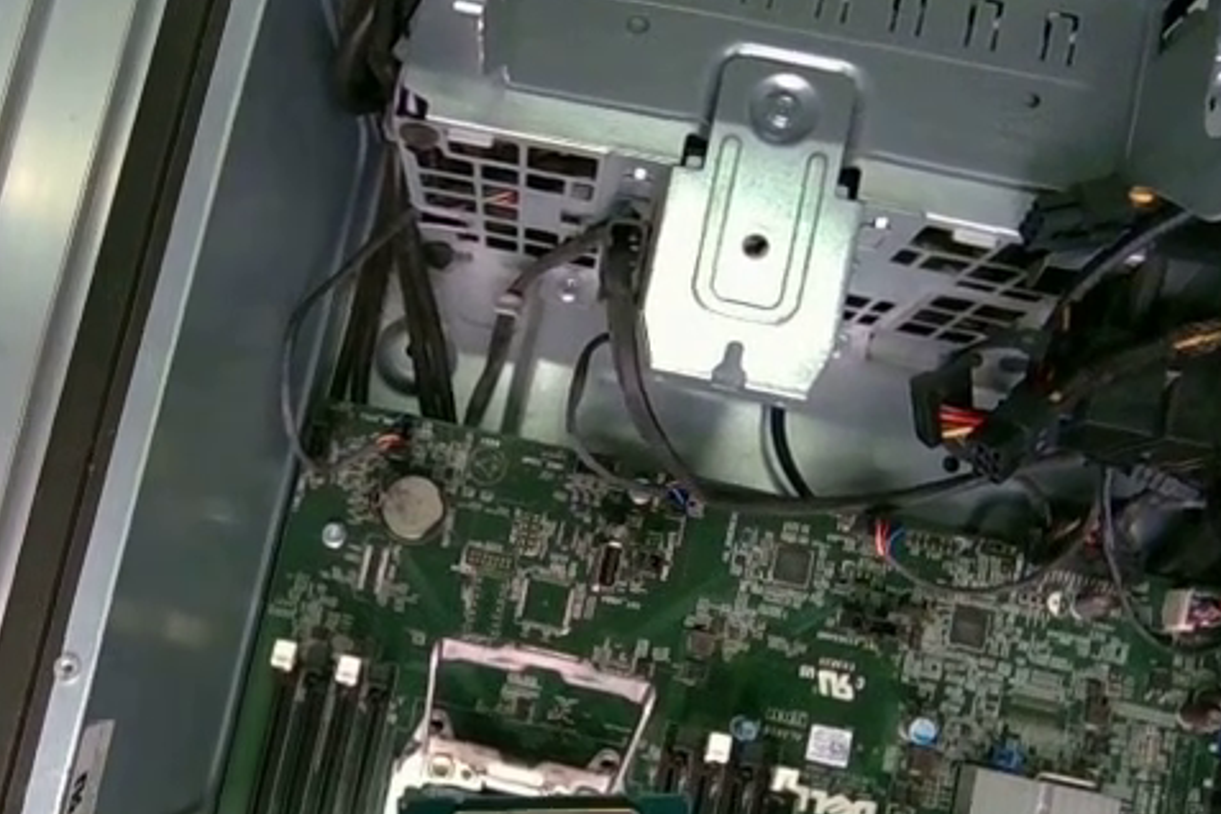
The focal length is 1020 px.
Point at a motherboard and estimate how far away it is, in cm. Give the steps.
Location: (958, 782)
Edges: (241, 710), (1214, 768)
Apparent size = √((1214 - 241)² + (768 - 710)²) = 975 px
Physical size ≈ 30.5 cm
Distance from the camera = focal length · physical size / apparent size = 1020 · 30.5 / 975 = 31.9 cm
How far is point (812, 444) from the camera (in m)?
0.339
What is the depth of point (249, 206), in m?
0.218
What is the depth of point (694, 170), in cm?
25.3
